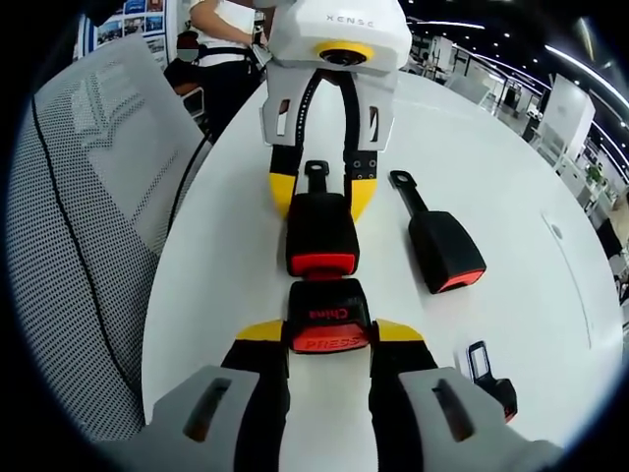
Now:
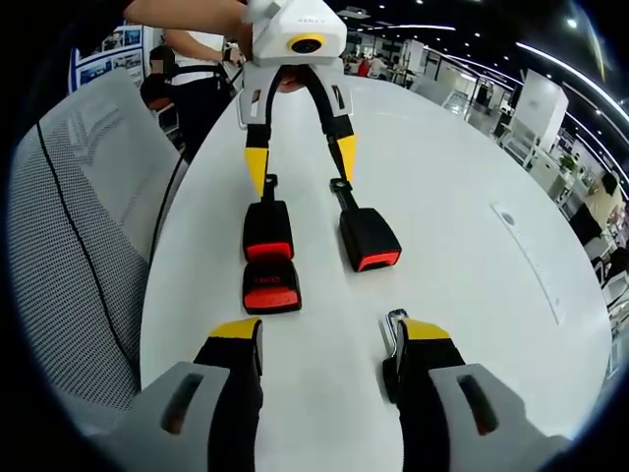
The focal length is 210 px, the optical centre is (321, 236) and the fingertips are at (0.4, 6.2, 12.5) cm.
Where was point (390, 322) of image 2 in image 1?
[469, 357]
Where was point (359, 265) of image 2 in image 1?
[440, 287]
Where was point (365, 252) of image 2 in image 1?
[451, 271]
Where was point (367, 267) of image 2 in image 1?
[446, 288]
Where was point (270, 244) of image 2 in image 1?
[328, 254]
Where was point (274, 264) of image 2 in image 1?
[337, 287]
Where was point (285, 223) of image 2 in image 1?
[348, 228]
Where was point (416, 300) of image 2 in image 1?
[490, 327]
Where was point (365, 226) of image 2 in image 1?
[445, 237]
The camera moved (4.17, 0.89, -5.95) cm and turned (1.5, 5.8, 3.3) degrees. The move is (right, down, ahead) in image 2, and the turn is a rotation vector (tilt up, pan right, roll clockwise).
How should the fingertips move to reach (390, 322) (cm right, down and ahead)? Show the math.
Same point in image 1: (469, 357)
Lens distortion: too large to triangulate
Depth ≈ 18.3 cm
Right of the camera ≈ 6.7 cm
Down from the camera ≈ 8.3 cm
Offset = (right, down, depth) − fingertips = (6.7, 8.3, 18.3) − (0.4, 6.2, 12.5) = (6.3, 2.1, 5.8) cm
Between the fingers? no
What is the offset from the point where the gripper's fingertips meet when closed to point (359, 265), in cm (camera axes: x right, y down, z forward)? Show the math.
Same point in image 1: (440, 287)
Lens distortion: too large to triangulate
Depth ≈ 20.6 cm
Right of the camera = (x − centre x) × depth / focal length = (359 − 321) × 20.6 / 210 = 3.7 cm
Down from the camera = (y − centre y) × depth / focal length = (265 − 236) × 20.6 / 210 = 2.8 cm
Offset = (right, down, depth) − fingertips = (3.7, 2.8, 20.6) − (0.4, 6.2, 12.5) = (3.3, -3.4, 8.1) cm
Between the fingers? no
